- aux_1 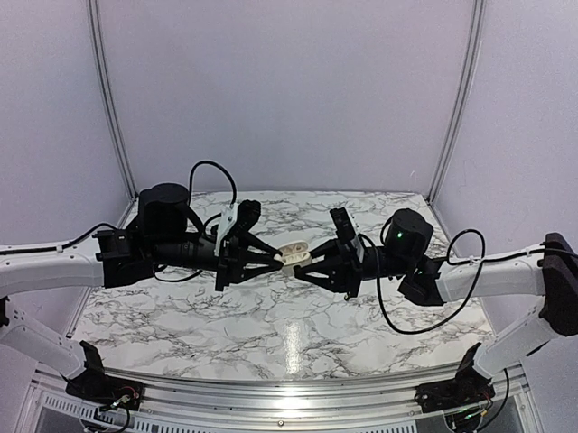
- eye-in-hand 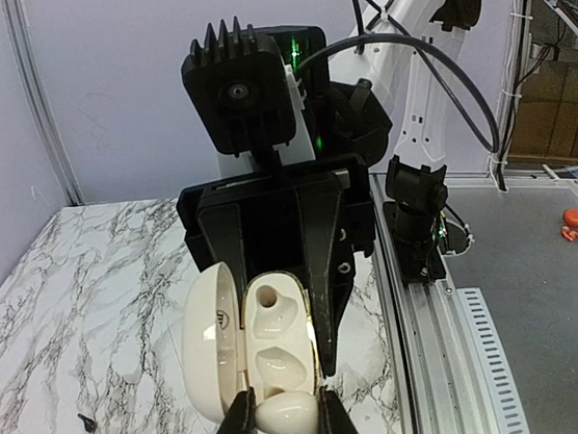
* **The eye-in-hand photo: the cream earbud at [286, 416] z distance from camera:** 8 cm
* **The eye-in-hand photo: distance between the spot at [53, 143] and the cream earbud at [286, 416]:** 87 cm
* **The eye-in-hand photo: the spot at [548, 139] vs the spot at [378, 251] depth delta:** 170 cm
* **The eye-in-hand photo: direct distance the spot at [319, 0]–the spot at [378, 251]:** 44 cm
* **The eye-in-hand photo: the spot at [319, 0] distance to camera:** 54 cm
